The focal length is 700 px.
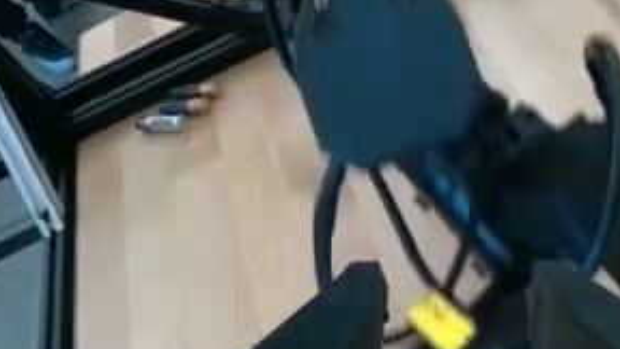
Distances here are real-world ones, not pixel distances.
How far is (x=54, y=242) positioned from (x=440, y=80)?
0.483 meters

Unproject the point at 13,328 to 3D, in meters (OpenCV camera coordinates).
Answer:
(-0.733, 0.386, 1.857)

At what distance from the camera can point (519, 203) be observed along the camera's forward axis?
0.893ft

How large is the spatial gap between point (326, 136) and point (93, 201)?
0.456m

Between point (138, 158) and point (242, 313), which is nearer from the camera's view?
point (242, 313)

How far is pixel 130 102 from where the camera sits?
2.273ft

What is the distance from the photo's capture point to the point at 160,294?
539mm

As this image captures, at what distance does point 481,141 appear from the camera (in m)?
0.280

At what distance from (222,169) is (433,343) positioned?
35.9 cm

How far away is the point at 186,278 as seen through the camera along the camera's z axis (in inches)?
21.17

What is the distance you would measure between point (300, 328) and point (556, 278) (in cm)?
4.0

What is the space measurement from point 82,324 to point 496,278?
371 millimetres

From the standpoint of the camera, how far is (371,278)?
0.313 feet

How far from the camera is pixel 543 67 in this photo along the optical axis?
20.40 inches

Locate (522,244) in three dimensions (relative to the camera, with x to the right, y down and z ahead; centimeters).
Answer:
(8.6, 2.8, 27.3)

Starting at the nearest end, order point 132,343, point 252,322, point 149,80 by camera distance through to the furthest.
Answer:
point 252,322 → point 132,343 → point 149,80

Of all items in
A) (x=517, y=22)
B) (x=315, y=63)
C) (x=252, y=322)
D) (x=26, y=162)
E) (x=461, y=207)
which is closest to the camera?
(x=315, y=63)

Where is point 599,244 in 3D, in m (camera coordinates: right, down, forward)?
(0.102, 0.025, 0.237)

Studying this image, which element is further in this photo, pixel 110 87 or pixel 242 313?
pixel 110 87

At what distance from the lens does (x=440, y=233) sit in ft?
1.525

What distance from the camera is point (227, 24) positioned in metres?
0.665

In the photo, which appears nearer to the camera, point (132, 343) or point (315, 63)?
point (315, 63)

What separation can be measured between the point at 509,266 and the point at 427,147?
0.280ft
